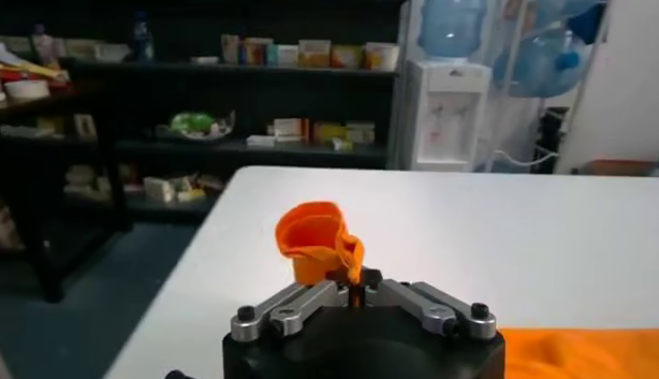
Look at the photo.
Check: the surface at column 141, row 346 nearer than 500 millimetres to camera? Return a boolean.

true

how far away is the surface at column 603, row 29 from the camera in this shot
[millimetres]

1391 millimetres

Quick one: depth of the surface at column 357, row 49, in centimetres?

168.5 centimetres

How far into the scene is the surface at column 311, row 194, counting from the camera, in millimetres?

585 millimetres

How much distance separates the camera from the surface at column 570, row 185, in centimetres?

62.8 centimetres

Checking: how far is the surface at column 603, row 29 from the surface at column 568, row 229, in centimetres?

136.7 centimetres

